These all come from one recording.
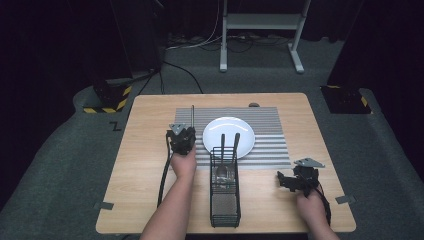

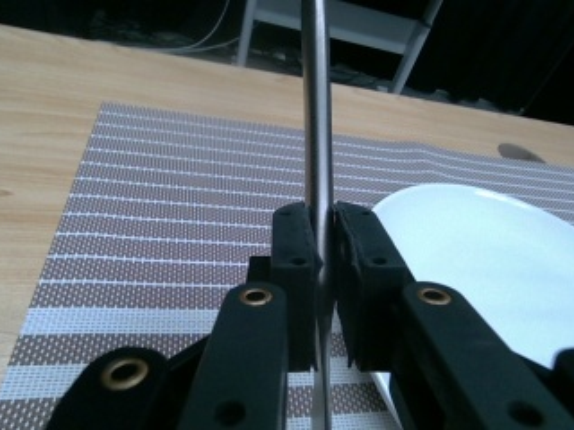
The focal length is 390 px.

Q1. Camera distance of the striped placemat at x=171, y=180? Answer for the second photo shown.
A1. Close to 21.6 cm.

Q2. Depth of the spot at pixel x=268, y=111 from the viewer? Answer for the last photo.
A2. I'd estimate 29.5 cm.

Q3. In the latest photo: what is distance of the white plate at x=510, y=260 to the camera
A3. The camera is 23.2 cm from the white plate at x=510, y=260.

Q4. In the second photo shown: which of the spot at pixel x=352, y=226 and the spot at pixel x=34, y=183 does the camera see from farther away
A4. The spot at pixel x=34, y=183 is farther.

